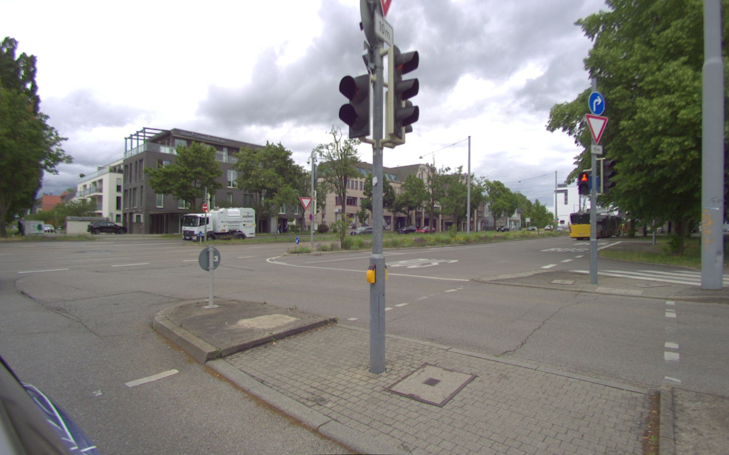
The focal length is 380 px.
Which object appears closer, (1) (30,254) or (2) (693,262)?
(2) (693,262)

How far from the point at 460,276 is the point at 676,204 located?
11628mm

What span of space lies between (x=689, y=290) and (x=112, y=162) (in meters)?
80.2

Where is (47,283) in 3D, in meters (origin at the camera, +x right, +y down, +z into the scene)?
(-7.79, 1.33, 9.19)

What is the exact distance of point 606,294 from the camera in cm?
738

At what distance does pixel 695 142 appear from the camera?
488 inches

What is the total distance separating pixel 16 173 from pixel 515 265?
39.6 meters

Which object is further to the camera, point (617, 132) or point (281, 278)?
point (617, 132)

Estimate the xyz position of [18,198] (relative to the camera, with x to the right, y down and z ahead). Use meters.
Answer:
(-32.61, -2.63, 35.16)

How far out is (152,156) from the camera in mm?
48522

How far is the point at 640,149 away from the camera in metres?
14.6

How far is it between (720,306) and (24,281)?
48.9ft

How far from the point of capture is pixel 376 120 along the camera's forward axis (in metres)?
3.84

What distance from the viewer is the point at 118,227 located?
4903cm

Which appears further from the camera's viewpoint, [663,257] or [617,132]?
[617,132]

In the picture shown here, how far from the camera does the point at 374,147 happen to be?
3.89 m

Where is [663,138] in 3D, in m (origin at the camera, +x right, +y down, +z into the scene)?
(10.27, -2.98, 13.19)

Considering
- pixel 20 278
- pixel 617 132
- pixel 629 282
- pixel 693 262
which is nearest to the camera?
pixel 629 282

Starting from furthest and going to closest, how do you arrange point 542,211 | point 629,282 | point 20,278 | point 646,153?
1. point 542,211
2. point 646,153
3. point 20,278
4. point 629,282

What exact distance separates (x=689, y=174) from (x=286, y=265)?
49.8 feet

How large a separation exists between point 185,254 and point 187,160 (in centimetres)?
2616

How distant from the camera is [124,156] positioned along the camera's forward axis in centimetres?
6286

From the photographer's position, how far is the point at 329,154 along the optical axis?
140 ft
